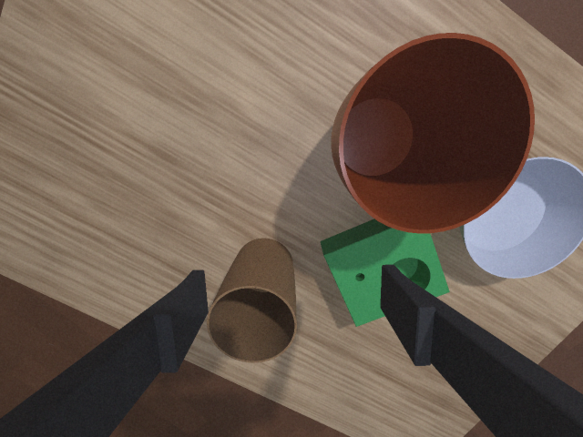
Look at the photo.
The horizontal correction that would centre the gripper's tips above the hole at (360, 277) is 6.7 centimetres.
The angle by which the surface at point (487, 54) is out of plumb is 1°.
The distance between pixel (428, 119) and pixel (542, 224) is 14.4 centimetres.
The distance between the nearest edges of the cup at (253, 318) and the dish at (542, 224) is 13.5 centimetres.
